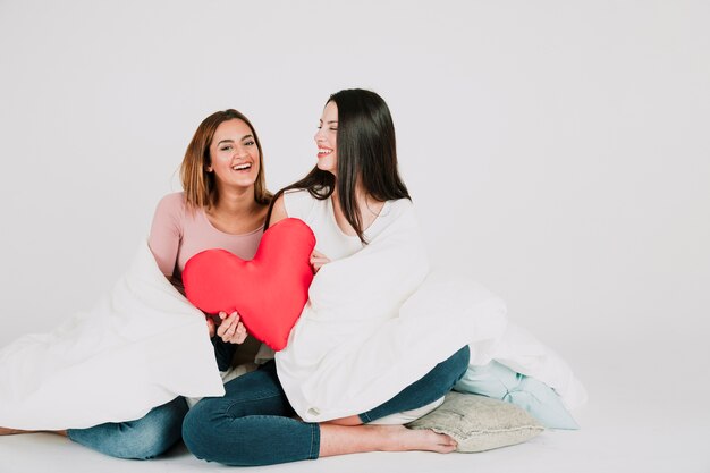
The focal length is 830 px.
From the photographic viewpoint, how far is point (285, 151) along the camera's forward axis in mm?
4512

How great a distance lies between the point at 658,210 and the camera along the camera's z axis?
4.72 meters

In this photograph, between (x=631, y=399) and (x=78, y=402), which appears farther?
(x=631, y=399)

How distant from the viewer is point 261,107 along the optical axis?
454 centimetres

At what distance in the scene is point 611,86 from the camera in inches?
191

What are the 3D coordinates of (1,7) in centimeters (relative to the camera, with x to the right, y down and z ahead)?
(-192, -124, 450)

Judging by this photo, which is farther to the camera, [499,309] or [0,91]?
[0,91]

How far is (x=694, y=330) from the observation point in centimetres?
420

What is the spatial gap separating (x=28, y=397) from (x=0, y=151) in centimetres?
235

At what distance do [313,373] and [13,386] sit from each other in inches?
37.6

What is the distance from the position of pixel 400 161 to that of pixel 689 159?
1.68 meters

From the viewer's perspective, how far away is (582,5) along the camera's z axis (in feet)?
15.8

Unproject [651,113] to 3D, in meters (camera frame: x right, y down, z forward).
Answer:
(1.72, -0.71, 4.81)

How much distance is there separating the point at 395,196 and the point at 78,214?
7.28 feet

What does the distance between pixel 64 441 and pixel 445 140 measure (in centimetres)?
275

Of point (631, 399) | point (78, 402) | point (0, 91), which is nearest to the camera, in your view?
point (78, 402)

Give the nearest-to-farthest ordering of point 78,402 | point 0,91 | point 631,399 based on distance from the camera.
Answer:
point 78,402 < point 631,399 < point 0,91

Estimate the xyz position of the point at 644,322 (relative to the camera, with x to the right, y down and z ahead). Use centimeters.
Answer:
(150, 45, 429)

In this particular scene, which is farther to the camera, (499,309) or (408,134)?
(408,134)

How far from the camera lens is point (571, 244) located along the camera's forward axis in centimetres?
461

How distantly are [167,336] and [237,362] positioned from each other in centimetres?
51

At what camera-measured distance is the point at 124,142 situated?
4438 mm

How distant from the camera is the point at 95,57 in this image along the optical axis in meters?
4.54
